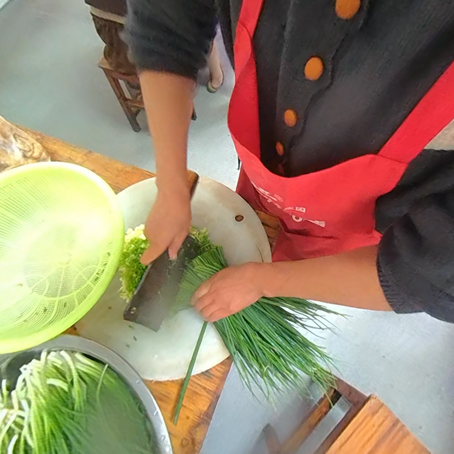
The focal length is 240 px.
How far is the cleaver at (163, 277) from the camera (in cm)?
41.6
